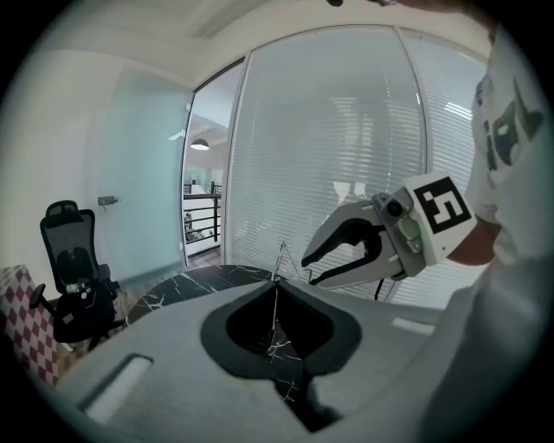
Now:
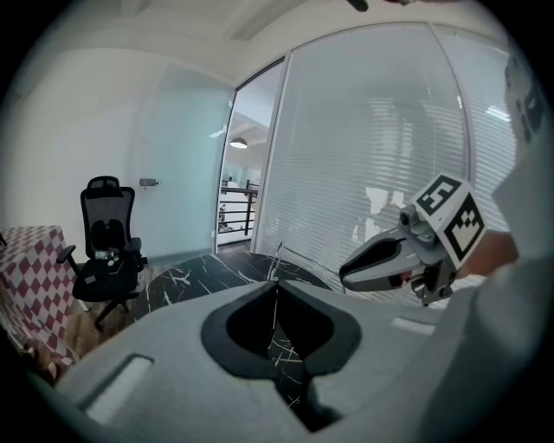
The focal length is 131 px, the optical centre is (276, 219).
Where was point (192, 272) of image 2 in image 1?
[166, 295]
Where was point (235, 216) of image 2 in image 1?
[201, 224]
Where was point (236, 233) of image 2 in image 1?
[205, 240]
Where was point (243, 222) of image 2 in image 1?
[211, 229]
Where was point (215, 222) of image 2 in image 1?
[182, 233]
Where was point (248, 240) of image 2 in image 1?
[217, 247]
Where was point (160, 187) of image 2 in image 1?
[120, 204]
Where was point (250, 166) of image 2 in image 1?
[214, 167]
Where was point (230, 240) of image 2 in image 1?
[200, 249]
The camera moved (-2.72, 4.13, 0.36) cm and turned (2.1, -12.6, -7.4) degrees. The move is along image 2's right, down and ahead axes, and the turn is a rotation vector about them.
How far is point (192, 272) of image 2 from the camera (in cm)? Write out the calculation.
Match in image 1: (166, 295)
Lens distortion: too large to triangulate
Depth ~ 49.7 cm
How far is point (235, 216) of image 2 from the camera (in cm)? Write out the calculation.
Match in image 1: (201, 224)
Lens distortion: too large to triangulate
Depth ~ 229.5 cm
